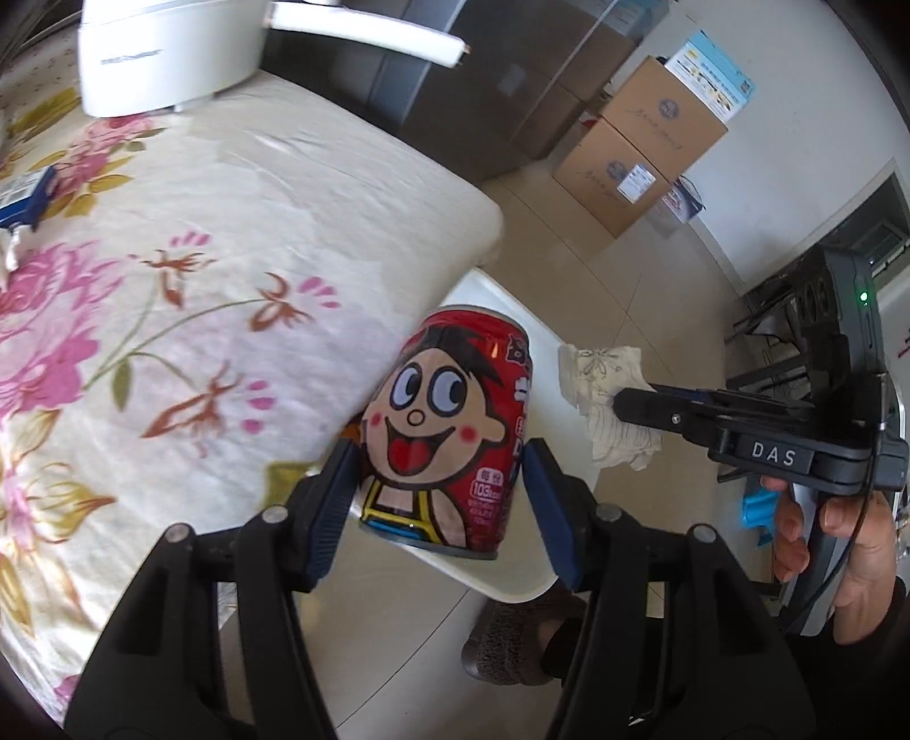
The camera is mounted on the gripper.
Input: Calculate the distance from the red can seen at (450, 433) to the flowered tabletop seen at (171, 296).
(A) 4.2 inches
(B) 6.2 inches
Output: B
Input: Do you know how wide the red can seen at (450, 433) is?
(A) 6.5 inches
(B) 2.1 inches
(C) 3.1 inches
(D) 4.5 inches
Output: B
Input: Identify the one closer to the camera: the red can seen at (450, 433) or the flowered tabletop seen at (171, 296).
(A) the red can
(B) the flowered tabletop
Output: A
